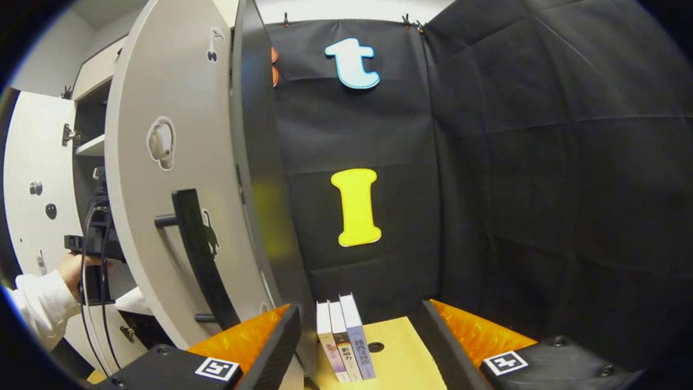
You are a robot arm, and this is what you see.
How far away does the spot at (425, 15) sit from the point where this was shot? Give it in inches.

Depth: 39.6 inches.

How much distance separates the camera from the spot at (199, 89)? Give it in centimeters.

About 23.9 centimeters from the camera.

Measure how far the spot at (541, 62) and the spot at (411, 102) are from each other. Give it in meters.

About 0.611 meters, straight-line.

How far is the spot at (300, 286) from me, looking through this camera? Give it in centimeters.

That's 55.4 centimeters.

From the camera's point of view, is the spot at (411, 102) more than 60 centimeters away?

Yep.

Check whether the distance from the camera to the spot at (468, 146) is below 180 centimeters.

Yep.

